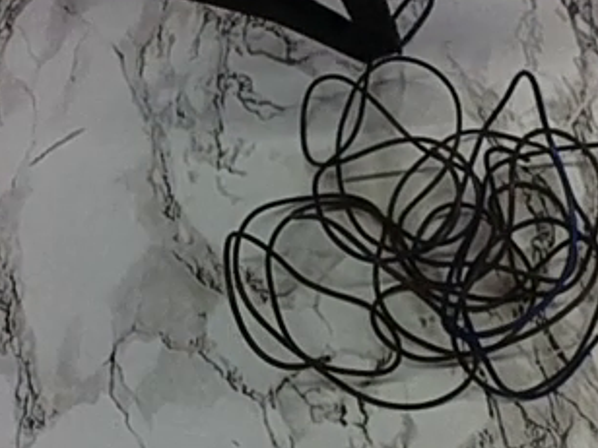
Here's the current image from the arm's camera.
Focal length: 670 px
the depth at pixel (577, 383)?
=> 20.1 centimetres.
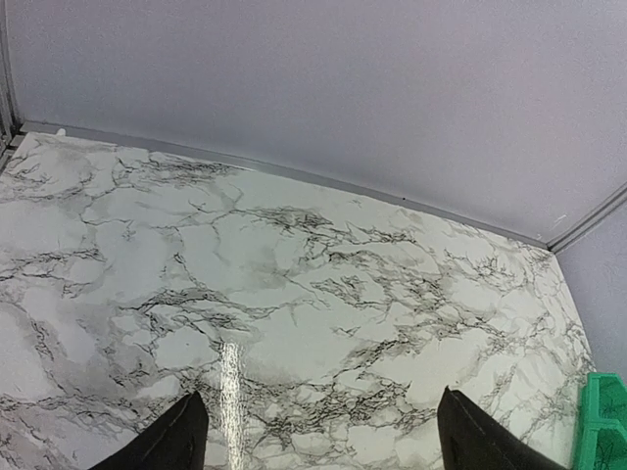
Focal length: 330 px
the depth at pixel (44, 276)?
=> 24.1 centimetres.
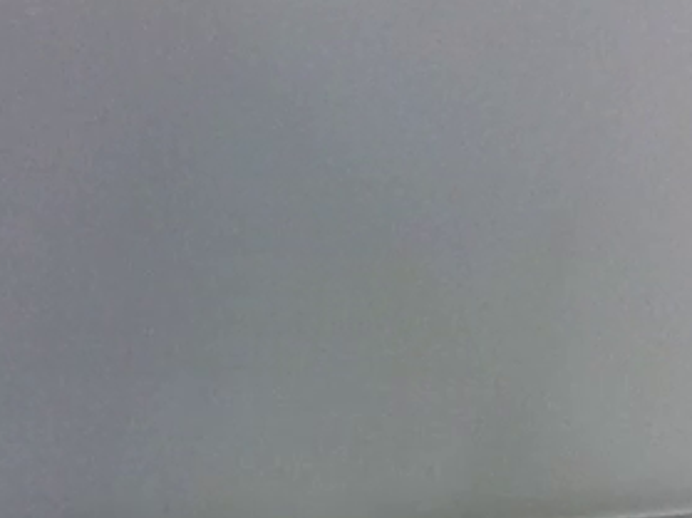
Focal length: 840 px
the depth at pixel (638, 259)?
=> 62.1 centimetres.
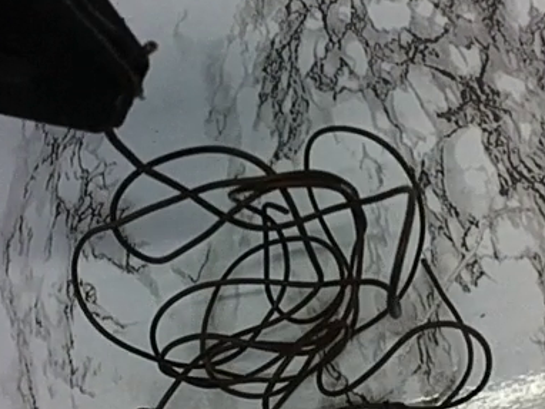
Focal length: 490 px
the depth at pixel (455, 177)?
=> 18.7 centimetres.
